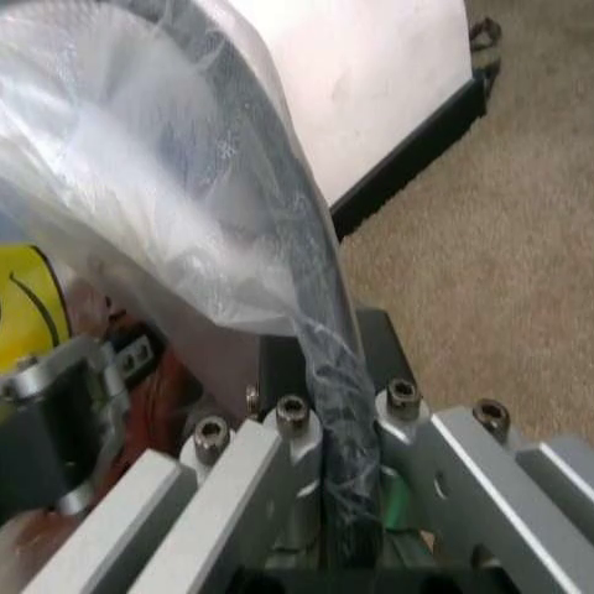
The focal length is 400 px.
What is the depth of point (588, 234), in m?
0.419
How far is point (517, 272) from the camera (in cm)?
43.9
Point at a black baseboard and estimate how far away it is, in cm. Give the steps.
Pixel: (452, 120)
Endpoints: (399, 146), (420, 170)
Size in the image = sqrt((420 - 399)^2 + (170 - 146)^2) = 32 px
Physical size ≈ 4.6 cm
Depth = focal length * physical size / size in the image = 400 * 4.6 / 32 = 57.5 cm
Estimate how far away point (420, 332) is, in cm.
46.4
